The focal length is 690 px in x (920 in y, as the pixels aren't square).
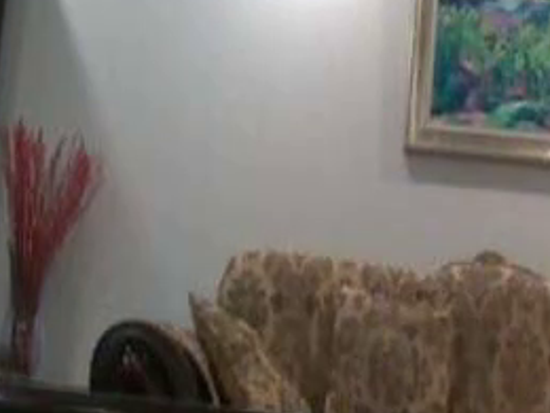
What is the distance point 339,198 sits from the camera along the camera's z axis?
2923 millimetres

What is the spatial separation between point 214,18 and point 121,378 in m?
1.550

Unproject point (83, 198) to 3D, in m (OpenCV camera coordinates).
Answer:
(-0.771, -0.016, 3.128)

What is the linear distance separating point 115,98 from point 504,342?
1863mm

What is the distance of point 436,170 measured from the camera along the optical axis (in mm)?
2845

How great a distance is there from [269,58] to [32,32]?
3.483 ft

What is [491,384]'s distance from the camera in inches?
91.20

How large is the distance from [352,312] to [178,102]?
1.187m

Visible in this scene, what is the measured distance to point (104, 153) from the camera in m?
3.208

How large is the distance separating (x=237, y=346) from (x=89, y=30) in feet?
5.383

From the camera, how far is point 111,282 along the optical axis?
3089 millimetres

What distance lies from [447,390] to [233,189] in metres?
1.175

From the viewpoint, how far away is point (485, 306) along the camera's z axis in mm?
2427

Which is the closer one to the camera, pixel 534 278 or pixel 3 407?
pixel 3 407

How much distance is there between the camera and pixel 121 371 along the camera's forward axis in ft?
6.607

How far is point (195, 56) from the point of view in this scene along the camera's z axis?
319.5 centimetres

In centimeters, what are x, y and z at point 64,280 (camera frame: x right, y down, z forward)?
(-85.7, 24.4, 314.0)

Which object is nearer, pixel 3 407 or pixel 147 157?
pixel 3 407

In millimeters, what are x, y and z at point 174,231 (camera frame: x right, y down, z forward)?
(-403, 86, 3065)

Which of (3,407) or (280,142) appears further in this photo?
(280,142)

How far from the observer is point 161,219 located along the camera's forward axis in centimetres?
308.9
